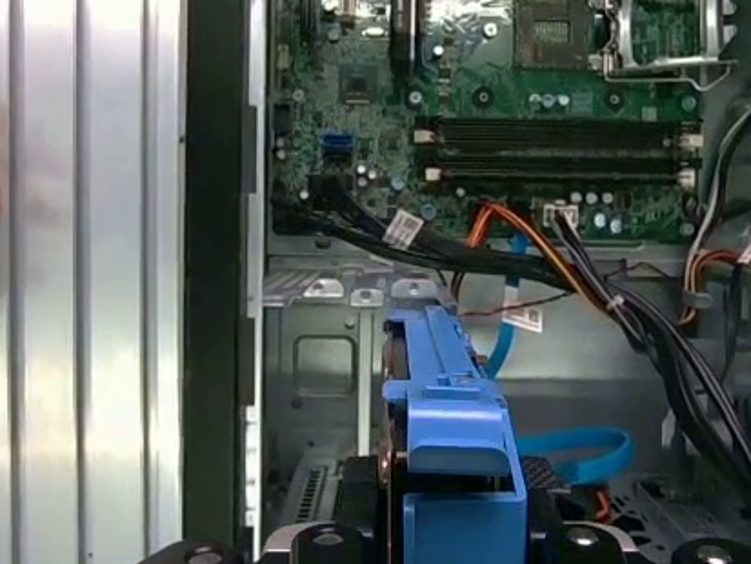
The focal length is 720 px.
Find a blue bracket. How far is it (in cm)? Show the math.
Pixel: (466, 526)
Edges: (407, 478), (521, 469)
Size in the image = √((521 - 407)² + (478 - 469)²) = 114 px
Actual size ≈ 2.1 cm
Depth = focal length × actual size / size in the image = 720 × 2.1 / 114 = 13.3 cm
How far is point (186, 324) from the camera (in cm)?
25.5
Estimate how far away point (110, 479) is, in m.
0.430
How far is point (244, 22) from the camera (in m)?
0.260
